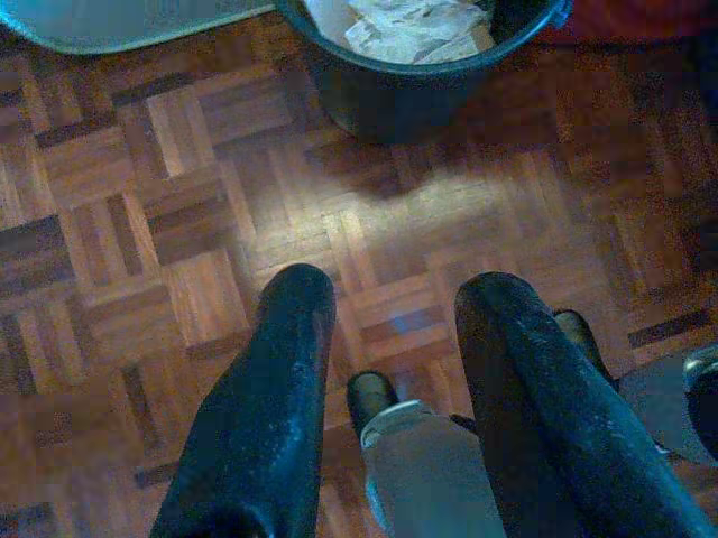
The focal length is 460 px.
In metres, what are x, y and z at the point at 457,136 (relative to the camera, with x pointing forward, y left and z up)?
(0.658, -0.141, 0.190)

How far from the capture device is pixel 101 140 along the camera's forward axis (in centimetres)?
64.6

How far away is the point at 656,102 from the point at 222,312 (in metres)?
0.698

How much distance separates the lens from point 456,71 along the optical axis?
37.1cm

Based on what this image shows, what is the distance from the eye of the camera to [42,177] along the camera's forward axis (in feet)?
2.114

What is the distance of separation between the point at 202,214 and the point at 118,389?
0.269 meters

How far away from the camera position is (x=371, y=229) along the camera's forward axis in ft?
2.137

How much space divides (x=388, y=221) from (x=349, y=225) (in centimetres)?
5.6

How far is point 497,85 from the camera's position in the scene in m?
0.660

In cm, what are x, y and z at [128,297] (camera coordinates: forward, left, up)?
(63.8, 32.3, -4.2)

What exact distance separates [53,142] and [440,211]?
0.558 meters

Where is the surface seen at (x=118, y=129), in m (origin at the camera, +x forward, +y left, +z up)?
(0.647, 0.342, 0.197)

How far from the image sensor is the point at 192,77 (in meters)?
0.649

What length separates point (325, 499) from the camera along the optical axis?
0.632 m

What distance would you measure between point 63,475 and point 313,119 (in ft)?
1.983

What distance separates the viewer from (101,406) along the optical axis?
63.0 cm

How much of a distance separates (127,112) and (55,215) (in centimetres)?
17.7

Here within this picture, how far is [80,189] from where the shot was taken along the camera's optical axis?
64.4 centimetres
